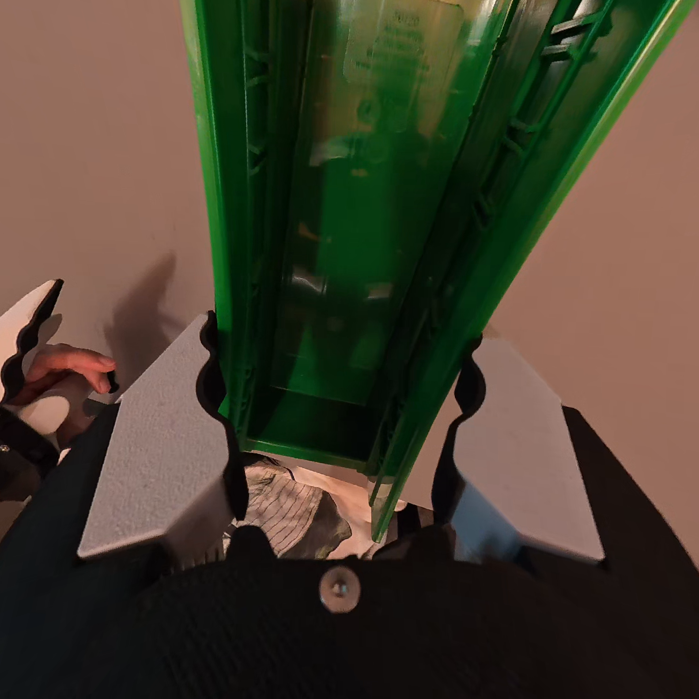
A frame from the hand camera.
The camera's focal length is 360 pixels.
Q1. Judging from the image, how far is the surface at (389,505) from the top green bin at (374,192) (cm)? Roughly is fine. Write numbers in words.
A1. fifteen centimetres

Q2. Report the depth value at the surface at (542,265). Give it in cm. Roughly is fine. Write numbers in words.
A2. twenty-eight centimetres

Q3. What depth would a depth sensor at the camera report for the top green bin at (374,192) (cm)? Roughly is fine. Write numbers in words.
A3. seventeen centimetres

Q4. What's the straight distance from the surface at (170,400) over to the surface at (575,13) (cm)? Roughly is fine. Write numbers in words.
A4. fifteen centimetres

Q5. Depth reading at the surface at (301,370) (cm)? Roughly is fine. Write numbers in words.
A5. twenty-four centimetres

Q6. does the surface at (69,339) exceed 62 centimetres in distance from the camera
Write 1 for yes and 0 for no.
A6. 0

